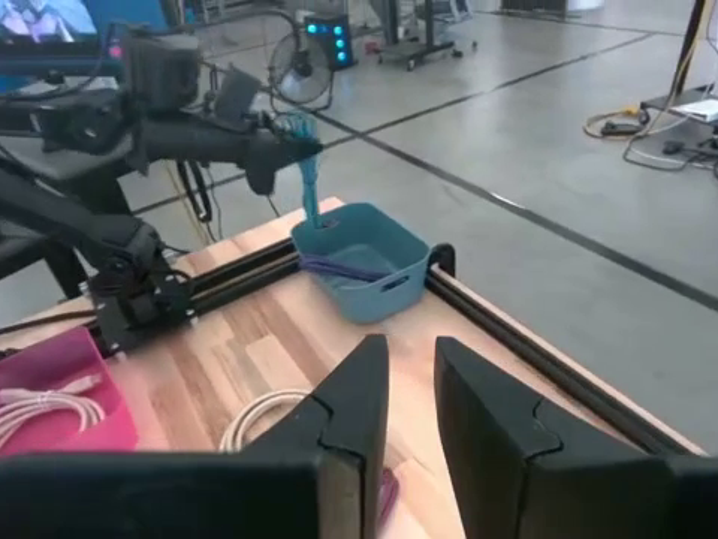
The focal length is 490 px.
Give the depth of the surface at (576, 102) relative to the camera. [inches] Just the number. 147.9
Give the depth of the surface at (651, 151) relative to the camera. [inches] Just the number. 116.7
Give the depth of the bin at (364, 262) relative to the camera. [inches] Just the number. 31.3
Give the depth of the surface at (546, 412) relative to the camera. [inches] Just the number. 2.7
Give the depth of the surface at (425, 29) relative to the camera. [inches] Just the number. 208.9
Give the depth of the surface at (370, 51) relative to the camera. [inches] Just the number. 223.5
